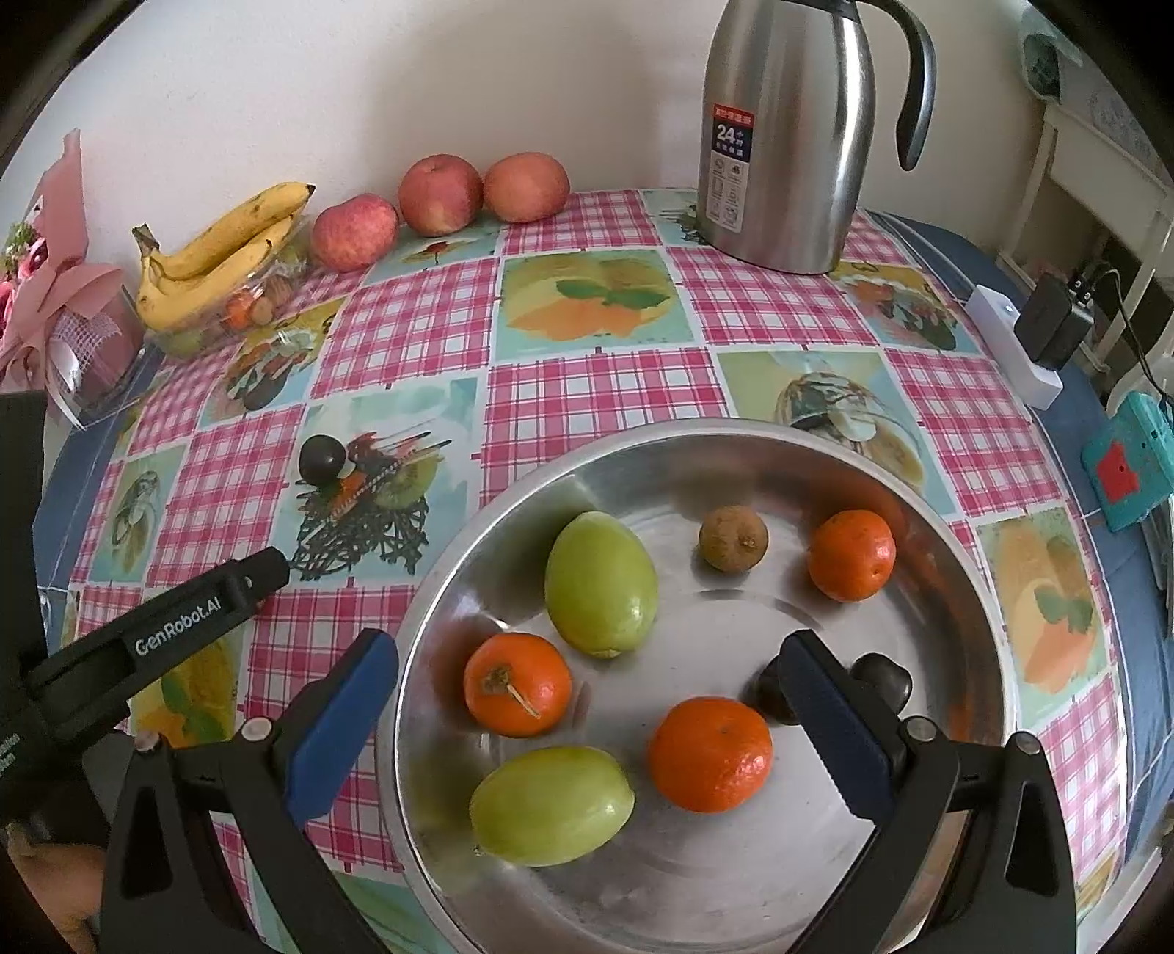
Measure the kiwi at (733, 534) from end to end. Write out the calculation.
Physical size ~ 2.5 cm
Edges: (733, 505), (733, 572)
Size in pixels = 572 - 505 = 67 px
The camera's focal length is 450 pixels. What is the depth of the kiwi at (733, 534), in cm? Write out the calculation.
Depth = focal length * physical size / size in pixels = 450 * 2.5 / 67 = 16.8 cm
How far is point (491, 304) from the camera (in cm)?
26.8
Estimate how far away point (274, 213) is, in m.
0.265
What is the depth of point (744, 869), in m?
0.116
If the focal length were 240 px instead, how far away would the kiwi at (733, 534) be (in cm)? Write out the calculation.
Depth = focal length * physical size / size in pixels = 240 * 2.5 / 67 = 9.0 cm
